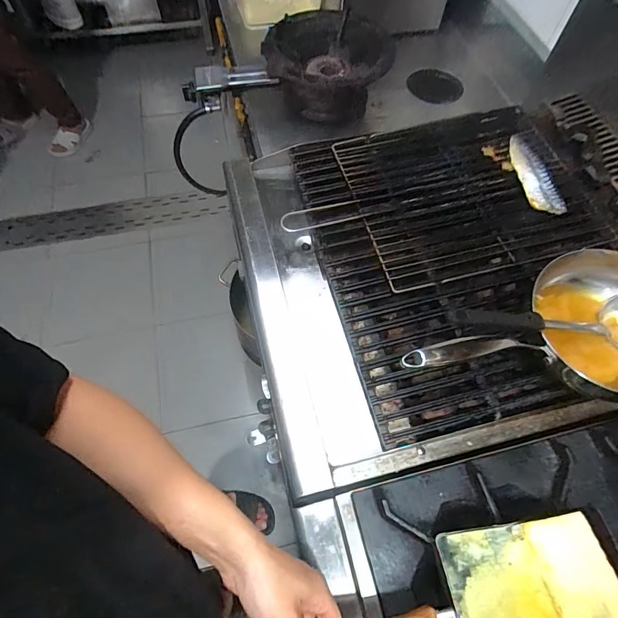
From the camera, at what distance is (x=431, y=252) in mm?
628

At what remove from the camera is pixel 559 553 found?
1.395ft

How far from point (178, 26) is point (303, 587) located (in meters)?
2.518

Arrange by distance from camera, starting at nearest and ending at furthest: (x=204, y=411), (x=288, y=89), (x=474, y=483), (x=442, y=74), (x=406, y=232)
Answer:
(x=474, y=483)
(x=406, y=232)
(x=288, y=89)
(x=442, y=74)
(x=204, y=411)

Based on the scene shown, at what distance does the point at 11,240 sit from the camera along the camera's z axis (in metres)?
1.605

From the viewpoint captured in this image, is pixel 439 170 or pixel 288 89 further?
pixel 288 89

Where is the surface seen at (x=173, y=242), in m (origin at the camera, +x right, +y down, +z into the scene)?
(-0.579, -0.284, 1.708)

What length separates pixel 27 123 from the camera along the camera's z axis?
5.917ft

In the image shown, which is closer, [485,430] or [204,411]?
[485,430]

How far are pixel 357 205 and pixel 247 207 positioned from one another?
19.7 centimetres

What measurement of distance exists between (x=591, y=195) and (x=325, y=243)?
46.5 centimetres

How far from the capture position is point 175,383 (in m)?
1.505

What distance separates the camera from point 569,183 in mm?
684

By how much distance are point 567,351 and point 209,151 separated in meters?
1.108

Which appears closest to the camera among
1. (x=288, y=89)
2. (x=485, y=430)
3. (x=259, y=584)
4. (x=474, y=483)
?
(x=259, y=584)

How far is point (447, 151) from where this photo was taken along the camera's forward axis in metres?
0.730

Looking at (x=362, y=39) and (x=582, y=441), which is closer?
(x=582, y=441)

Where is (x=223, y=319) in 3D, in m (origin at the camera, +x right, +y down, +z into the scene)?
(-0.319, 0.038, 1.481)

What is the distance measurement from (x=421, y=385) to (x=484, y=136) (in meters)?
0.484

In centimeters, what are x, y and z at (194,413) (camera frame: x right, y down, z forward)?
(-42.2, 38.3, 146.9)

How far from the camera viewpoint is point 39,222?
5.428 ft

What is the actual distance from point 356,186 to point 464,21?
2.969 feet

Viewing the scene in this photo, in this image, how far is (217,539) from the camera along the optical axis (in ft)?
1.167
